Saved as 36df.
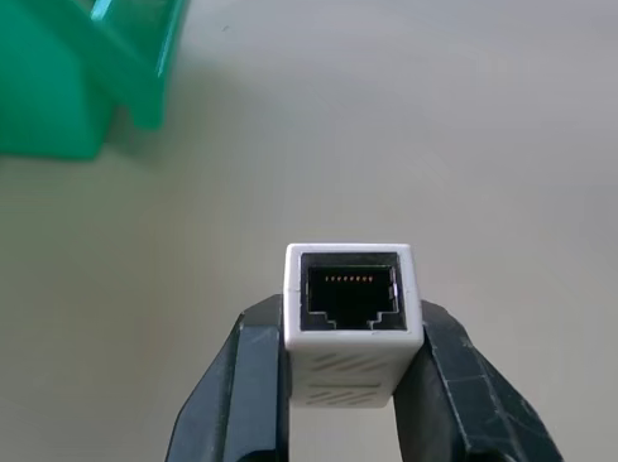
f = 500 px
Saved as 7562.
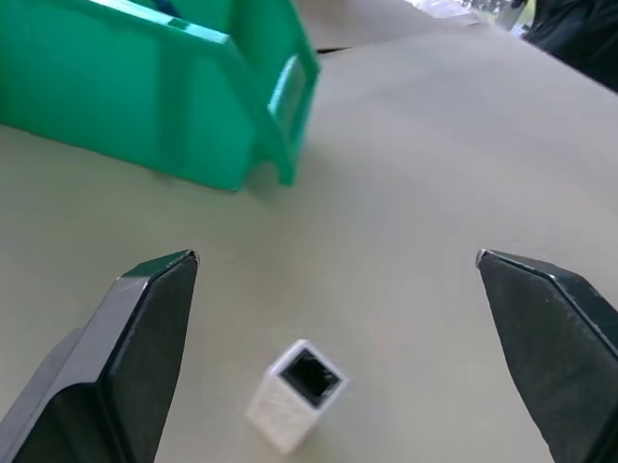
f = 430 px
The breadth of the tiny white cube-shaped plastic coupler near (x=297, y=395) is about 20 millimetres.
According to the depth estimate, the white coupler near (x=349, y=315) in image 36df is 80 millimetres from the camera.
